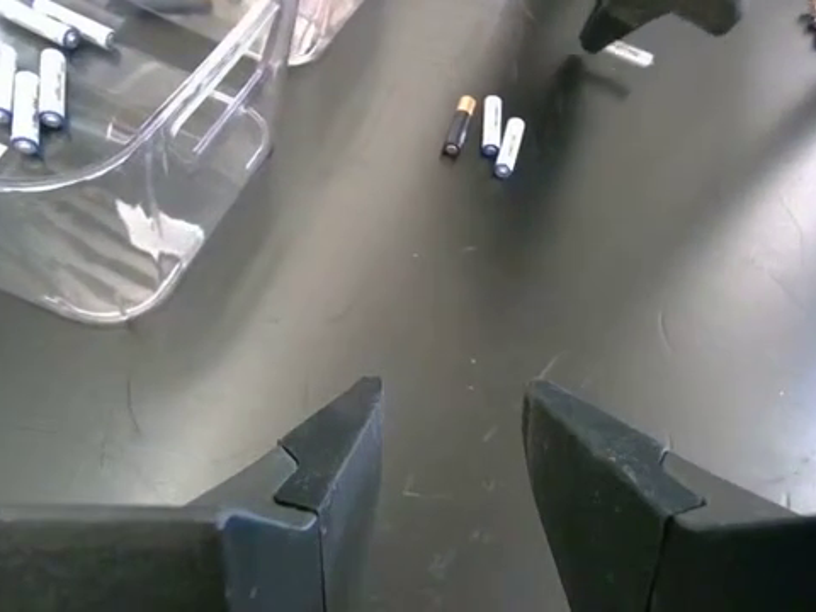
Only counting the approach direction, the copper-and-dark battery located at (463,113) is forward of the fingertip plane by 9.7 inches.
Only counting the approach direction, the white AAA battery located at (51,58) is forward of the fingertip plane by 7.9 inches.
In the wrist view, the vertical jog that puts the tool tip in line with the white AAA battery located at (51,58) is 3.2 inches up.
Lining up the fingers on the copper-and-dark battery located at (463,113) means moving them 1.0 inches to the right and 2.2 inches up.
To be in line with the white AAA battery located at (51,58), the fingertips should slide 7.3 inches to the left.
